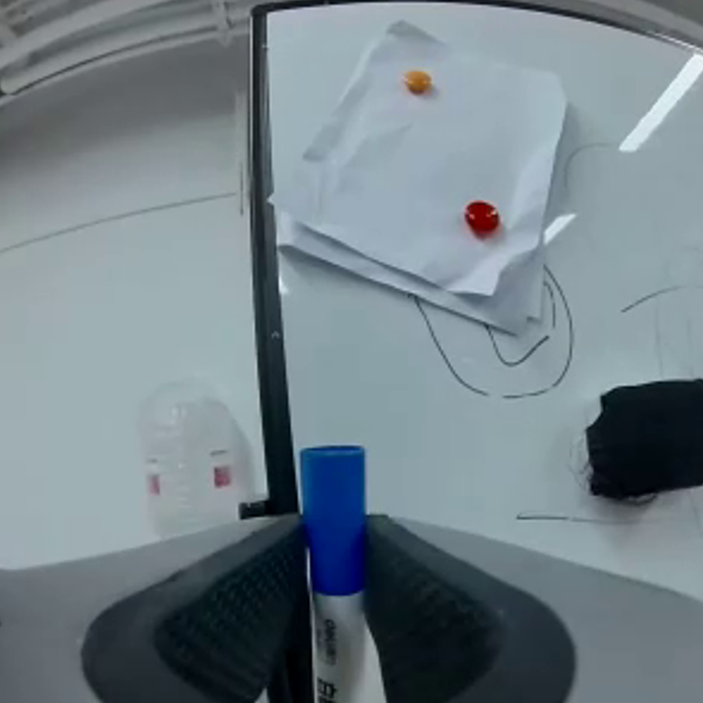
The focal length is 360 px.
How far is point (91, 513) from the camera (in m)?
1.040
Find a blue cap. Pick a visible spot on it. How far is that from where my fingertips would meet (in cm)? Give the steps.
Where the fingertips would meet: pixel (313, 508), depth ≈ 10.7 cm
Blue cap: pixel (334, 496), depth ≈ 10.0 cm
Forward = object depth - fingertip depth = 10.0 - 10.7 = -0.7 cm
Right of the fingertips ≈ 0.7 cm
Down from the fingertips ≈ -0.7 cm
Straight-line distance = √(forward² + right² + down²) = √((-0.7)² + 0.7² + (-0.7)²) = 1.2 cm
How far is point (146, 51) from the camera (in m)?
1.253
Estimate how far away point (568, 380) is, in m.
0.249
